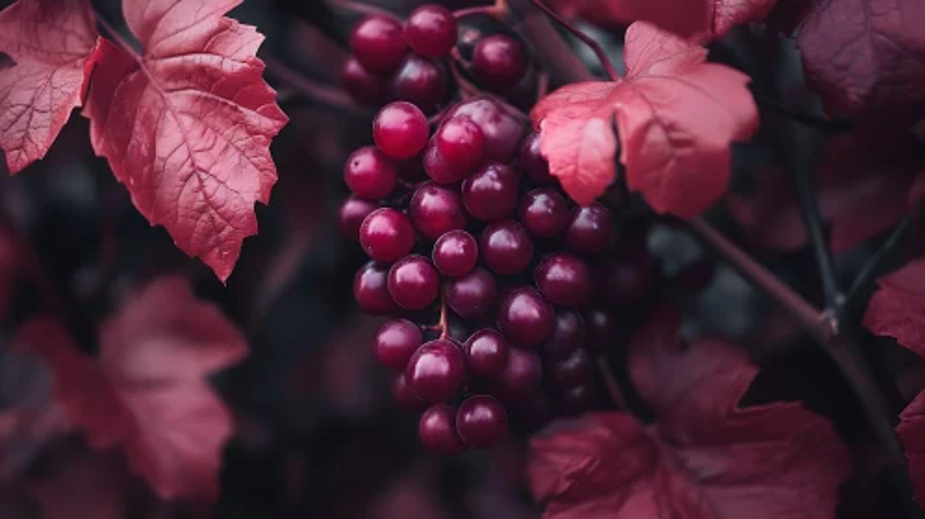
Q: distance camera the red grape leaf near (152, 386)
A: 36.8 cm
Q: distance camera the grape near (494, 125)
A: 27.7 cm
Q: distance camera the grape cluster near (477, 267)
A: 27.8 cm
